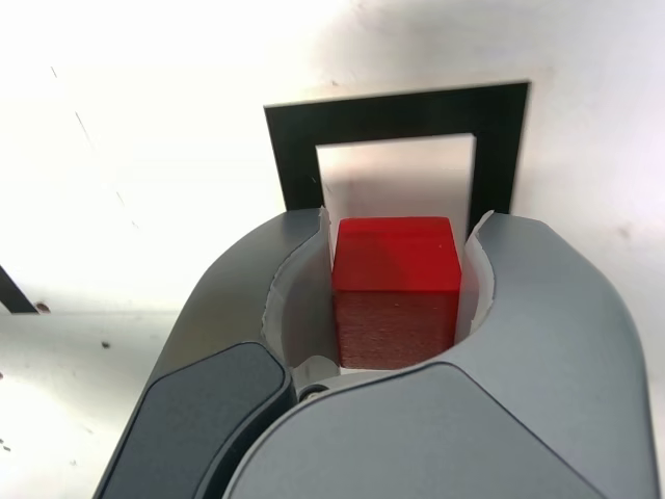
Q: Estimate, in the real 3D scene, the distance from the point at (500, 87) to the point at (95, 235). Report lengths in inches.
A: 7.7 inches
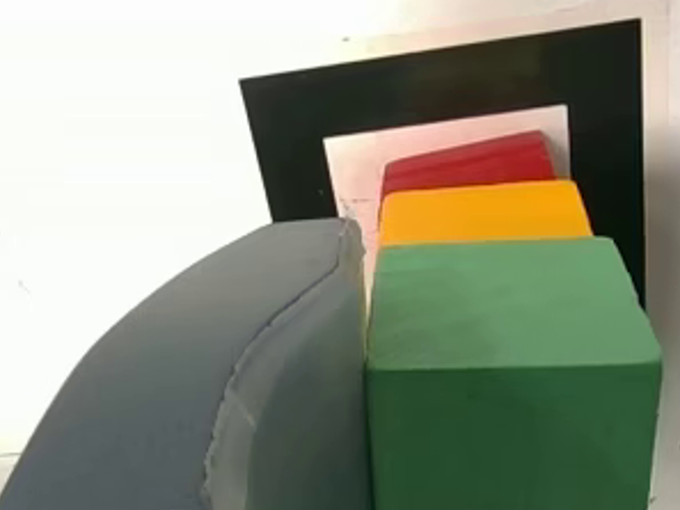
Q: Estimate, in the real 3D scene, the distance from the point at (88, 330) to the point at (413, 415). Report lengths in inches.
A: 6.8 inches
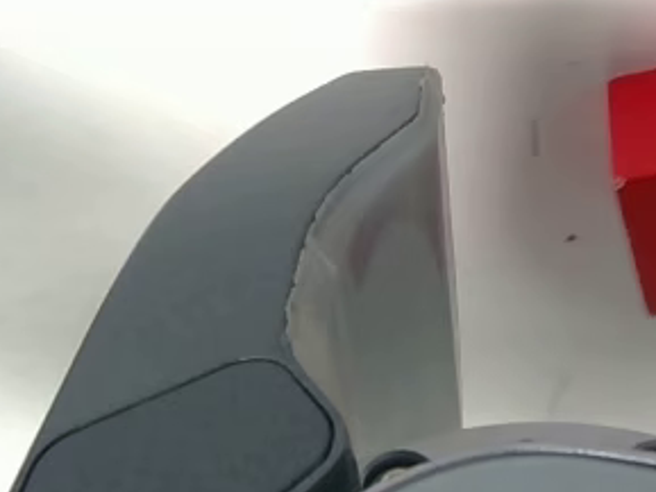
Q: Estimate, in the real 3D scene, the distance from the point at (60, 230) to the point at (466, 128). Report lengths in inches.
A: 5.0 inches
